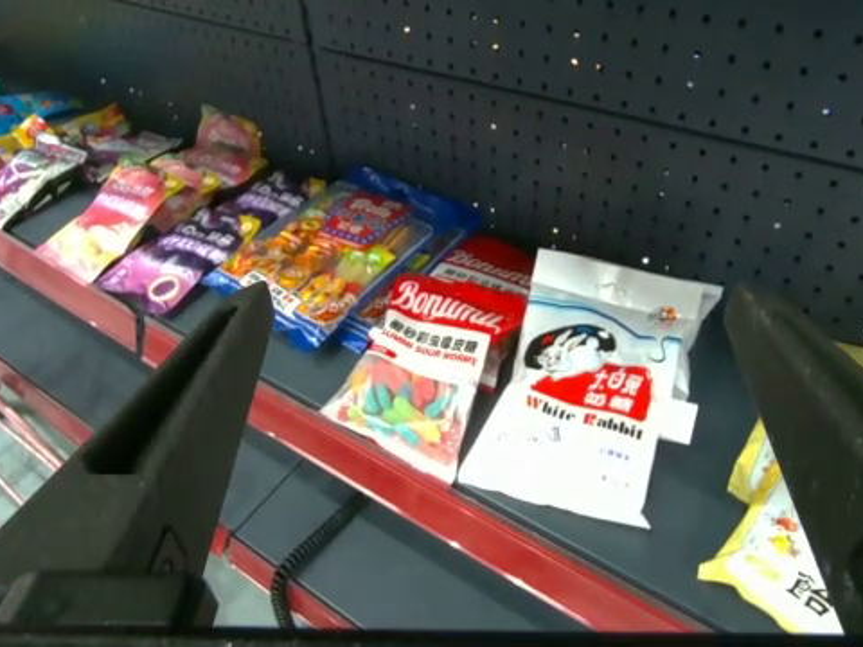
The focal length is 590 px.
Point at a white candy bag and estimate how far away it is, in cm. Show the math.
Location: (590, 403)
Opposite edges: (515, 367), (695, 412)
Size in the image = √((695 − 515)² + (412 − 367)²) = 186 px
Physical size ≈ 13.8 cm
Distance from the camera = focal length × physical size ÷ size in the image = 590 × 13.8 ÷ 186 = 43.8 cm
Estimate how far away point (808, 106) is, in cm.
41.6
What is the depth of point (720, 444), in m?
0.455
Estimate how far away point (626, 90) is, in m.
0.477
